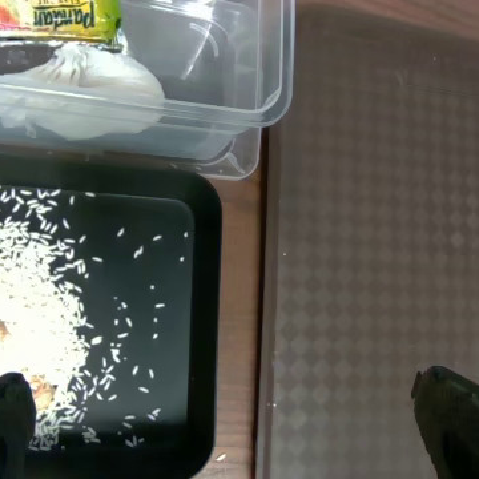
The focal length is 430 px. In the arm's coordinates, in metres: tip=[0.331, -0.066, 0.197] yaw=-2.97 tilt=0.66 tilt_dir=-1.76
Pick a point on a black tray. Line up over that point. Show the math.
Black tray: pixel (161, 204)
Going straight down, the gripper lands at: (136, 334)
Offset right in the picture ≈ 0.015 m
Offset up in the picture ≈ 0.091 m
Picture right, in the arm's axes = (cos(yaw), sin(yaw)) = (cos(-2.97), sin(-2.97)) = (-0.985, -0.171)
Picture up, in the arm's axes = (-sin(yaw), cos(yaw)) = (0.171, -0.985)
Move = offset right × picture right + offset up × picture up = 0.015 × (-0.985, -0.171) + 0.091 × (0.171, -0.985) = (0.001, -0.092) m
New position = tip + move = (0.331, -0.066) + (0.001, -0.092) = (0.332, -0.158) m
Length of the move = √(0.001² + (-0.092)²) = 0.092 m
Already lined up (within 0.02 m)? 0.092 ≥ 0.02, so no
